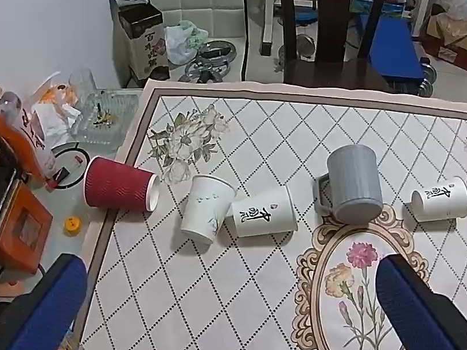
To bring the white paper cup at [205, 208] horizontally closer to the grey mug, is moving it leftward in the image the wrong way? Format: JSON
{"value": "yes"}
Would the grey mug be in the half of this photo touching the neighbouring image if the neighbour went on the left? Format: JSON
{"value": "no"}
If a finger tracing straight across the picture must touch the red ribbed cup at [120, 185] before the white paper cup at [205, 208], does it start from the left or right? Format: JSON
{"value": "left"}
